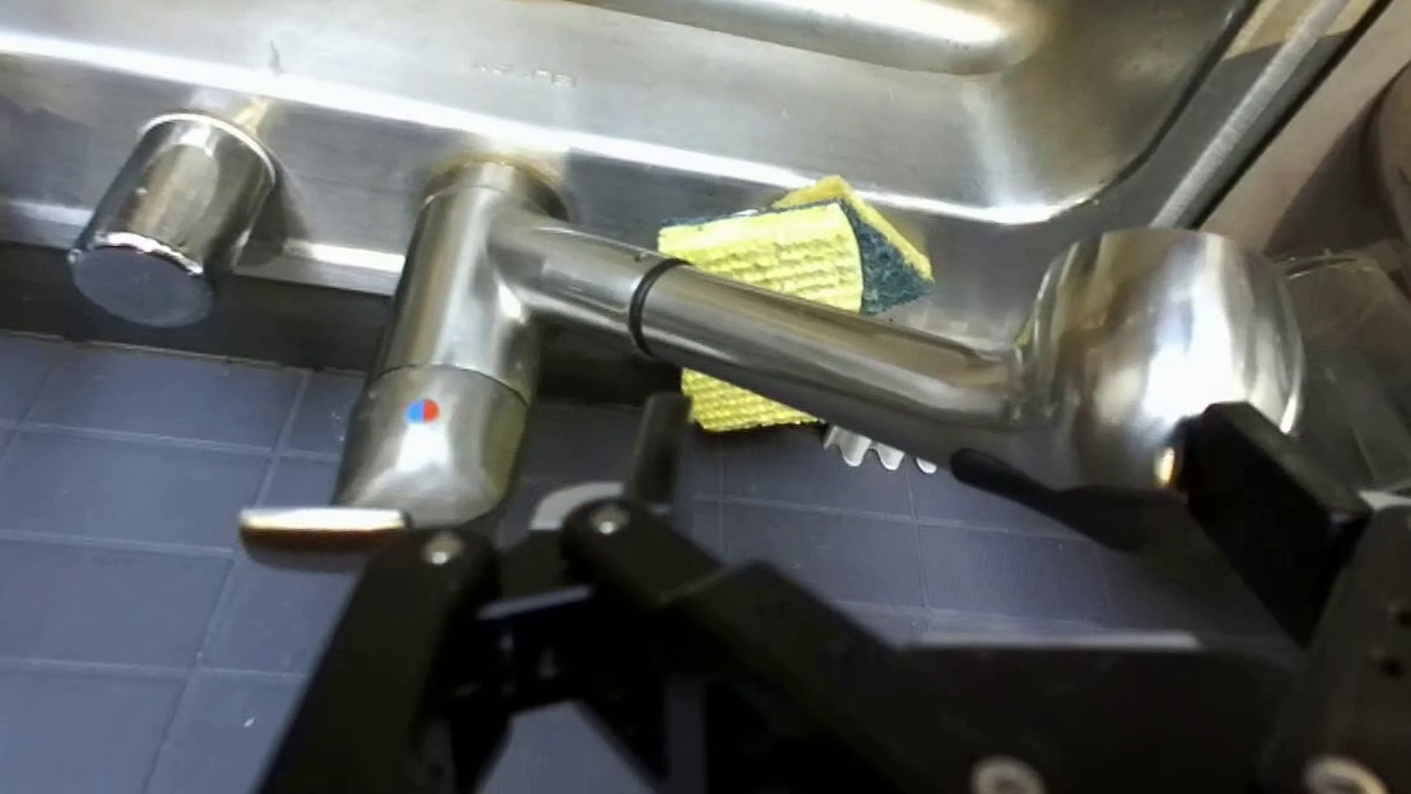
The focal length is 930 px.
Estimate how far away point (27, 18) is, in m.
0.32
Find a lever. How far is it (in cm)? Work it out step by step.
Pixel: (322, 523)
Opposite edges: (238, 527), (409, 527)
Size in pixels = 409 - 238 = 171 px
Physical size ~ 3.0 cm
Depth = focal length * physical size / size in pixels = 930 * 3.0 / 171 = 16.3 cm
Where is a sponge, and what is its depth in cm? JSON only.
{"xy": [777, 249], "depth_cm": 33.3}
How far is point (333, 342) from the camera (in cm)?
41.9
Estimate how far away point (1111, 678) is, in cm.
9.1
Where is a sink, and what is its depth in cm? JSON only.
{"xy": [406, 41], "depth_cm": 35.5}
